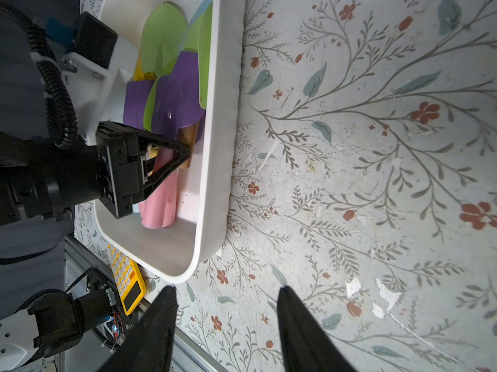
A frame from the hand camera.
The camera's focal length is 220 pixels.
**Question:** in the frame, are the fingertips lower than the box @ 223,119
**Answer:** Yes

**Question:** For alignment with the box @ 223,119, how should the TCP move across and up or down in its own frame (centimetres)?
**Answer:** left: 0.8; up: 3.6

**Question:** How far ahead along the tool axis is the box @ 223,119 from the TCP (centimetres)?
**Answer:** 16.1

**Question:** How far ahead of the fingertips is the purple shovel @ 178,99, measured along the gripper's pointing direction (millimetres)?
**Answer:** 214

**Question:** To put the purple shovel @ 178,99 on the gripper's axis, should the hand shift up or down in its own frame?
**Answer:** up

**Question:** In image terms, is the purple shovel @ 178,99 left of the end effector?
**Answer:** Yes

